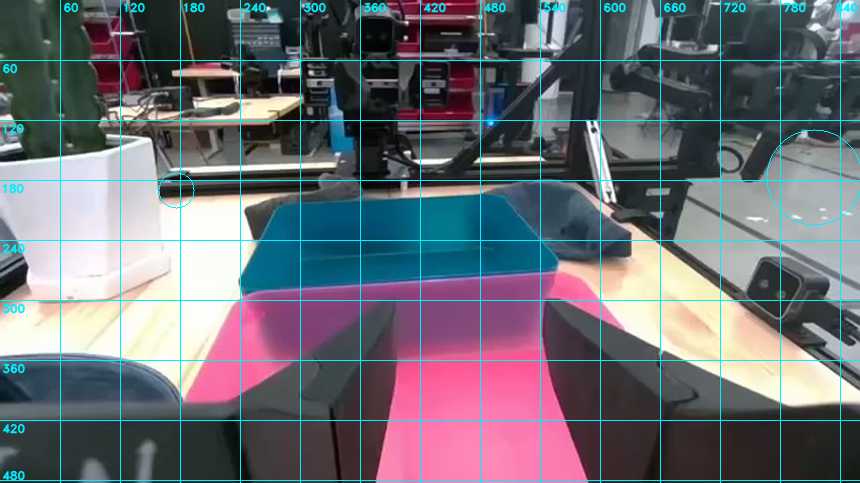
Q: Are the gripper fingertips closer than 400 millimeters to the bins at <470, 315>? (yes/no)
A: Yes.
